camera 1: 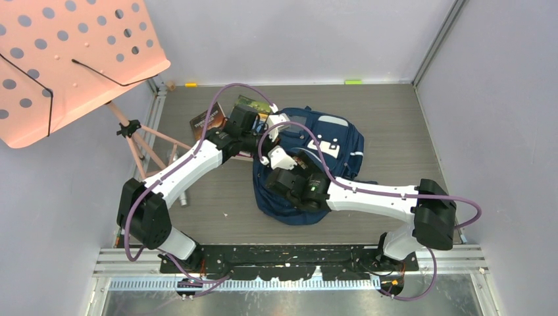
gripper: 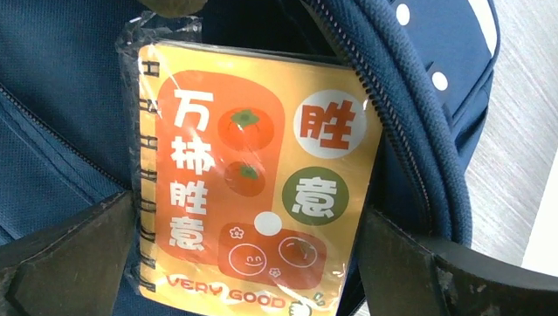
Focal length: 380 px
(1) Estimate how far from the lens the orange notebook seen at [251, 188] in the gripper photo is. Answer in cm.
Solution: It's about 13cm away.
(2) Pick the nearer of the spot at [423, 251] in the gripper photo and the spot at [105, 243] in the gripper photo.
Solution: The nearer one is the spot at [423, 251] in the gripper photo.
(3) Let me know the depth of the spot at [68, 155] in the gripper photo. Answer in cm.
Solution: About 14cm from the camera.
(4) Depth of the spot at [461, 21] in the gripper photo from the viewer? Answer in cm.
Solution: Maybe 31cm.
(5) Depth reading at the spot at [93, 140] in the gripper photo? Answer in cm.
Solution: It's roughly 15cm from the lens.
